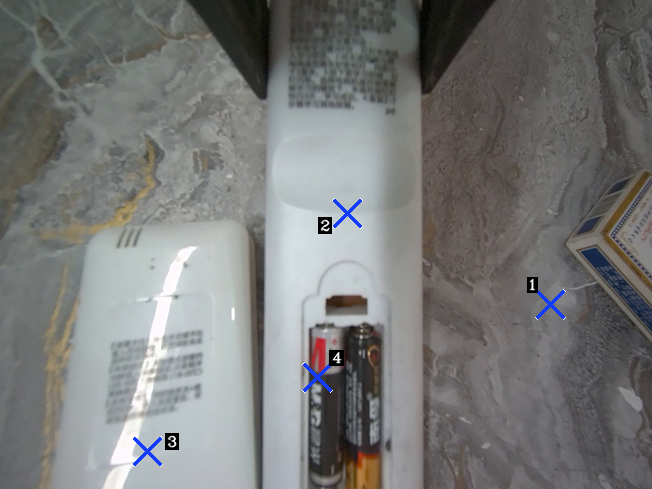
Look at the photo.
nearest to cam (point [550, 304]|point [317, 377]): Point [317, 377].
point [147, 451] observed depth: 8 cm.
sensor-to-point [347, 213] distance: 8 cm.
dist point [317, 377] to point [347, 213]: 4 cm.
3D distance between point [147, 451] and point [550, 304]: 17 cm.
